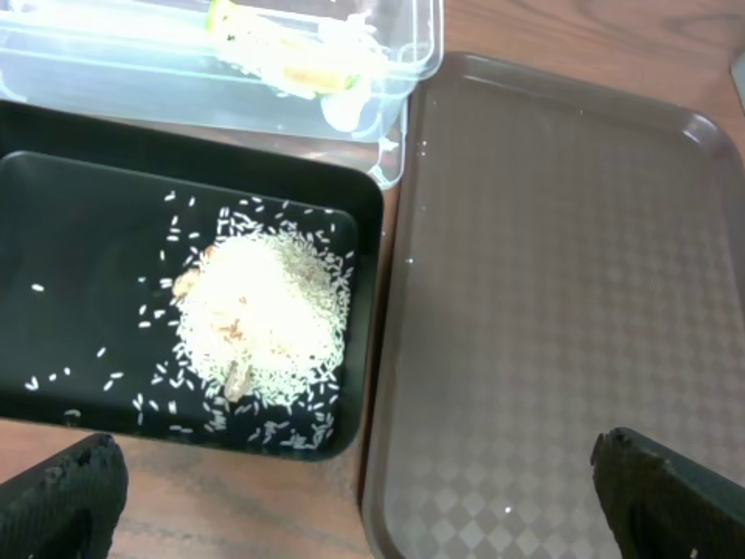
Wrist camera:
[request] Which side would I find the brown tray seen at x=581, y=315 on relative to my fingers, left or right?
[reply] right
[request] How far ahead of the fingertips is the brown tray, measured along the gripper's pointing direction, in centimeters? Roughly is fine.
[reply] about 25 centimeters
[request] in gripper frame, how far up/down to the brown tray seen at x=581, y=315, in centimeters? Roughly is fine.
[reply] down by 11 centimeters
